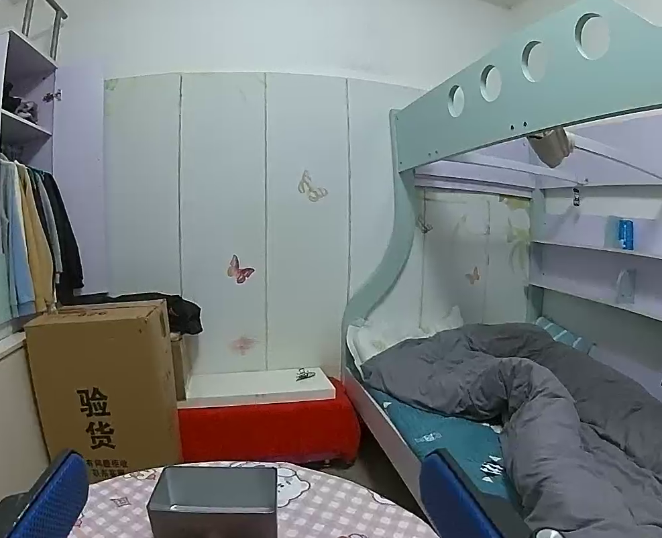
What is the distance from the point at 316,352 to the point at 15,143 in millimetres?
1770

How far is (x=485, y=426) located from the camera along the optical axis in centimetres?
126.9

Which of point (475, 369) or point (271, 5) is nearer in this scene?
point (475, 369)

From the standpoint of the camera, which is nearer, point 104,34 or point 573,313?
point 104,34

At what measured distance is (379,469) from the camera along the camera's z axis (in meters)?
1.723

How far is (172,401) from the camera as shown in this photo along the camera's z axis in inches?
52.23

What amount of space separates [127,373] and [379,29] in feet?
6.757

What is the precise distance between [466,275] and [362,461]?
1094 mm

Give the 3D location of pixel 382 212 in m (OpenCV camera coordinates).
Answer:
(0.257, -0.277, 2.027)

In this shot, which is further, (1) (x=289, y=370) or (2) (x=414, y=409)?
(1) (x=289, y=370)

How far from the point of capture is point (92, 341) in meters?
1.079

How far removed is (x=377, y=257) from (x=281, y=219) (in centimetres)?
50.1

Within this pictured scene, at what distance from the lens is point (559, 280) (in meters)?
2.037

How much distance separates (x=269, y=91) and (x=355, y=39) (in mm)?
569

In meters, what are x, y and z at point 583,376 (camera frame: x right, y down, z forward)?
(0.928, 0.332, 1.262)

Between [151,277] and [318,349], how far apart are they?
87.3 centimetres

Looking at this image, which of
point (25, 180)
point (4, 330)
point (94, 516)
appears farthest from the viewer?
point (25, 180)

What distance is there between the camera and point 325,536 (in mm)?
415

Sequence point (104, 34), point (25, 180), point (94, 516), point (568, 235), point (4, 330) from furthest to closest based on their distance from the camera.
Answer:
point (568, 235) → point (104, 34) → point (25, 180) → point (4, 330) → point (94, 516)

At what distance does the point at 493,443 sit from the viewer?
1169mm

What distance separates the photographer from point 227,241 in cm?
186.7

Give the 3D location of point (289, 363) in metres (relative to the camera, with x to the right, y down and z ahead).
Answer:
(-0.198, 0.458, 1.971)

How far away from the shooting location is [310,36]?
75.04 inches
